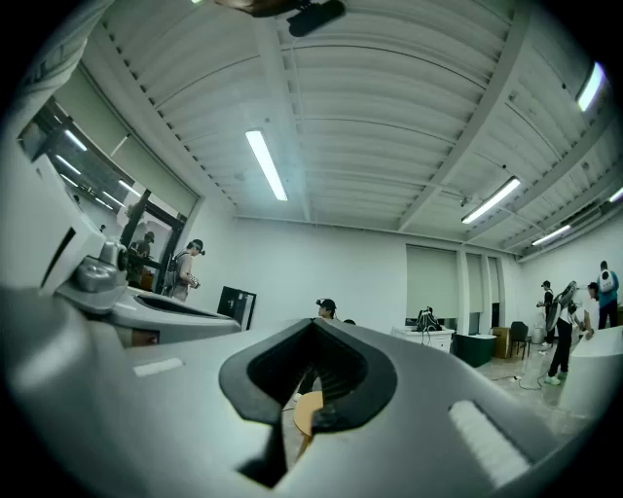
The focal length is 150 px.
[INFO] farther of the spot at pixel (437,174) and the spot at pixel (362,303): The spot at pixel (362,303).
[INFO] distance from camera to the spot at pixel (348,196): 2.3 m.
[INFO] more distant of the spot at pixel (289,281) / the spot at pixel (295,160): The spot at pixel (289,281).
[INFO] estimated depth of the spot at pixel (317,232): 3.1 m.
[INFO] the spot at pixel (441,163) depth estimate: 1.3 m.
